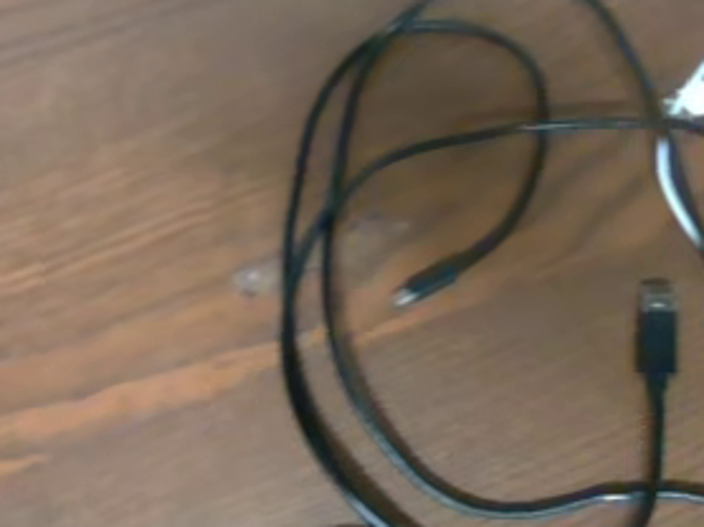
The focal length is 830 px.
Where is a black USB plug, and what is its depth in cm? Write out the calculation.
Pixel: (659, 312)
Edge pixels: (657, 279), (657, 386)
Size in the image = 386 - 279 = 107 px
Actual size ~ 4.5 cm
Depth = focal length * actual size / size in the image = 830 * 4.5 / 107 = 34.9 cm
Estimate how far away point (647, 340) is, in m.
0.336
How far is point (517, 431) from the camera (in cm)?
33.5
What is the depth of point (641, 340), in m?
0.338
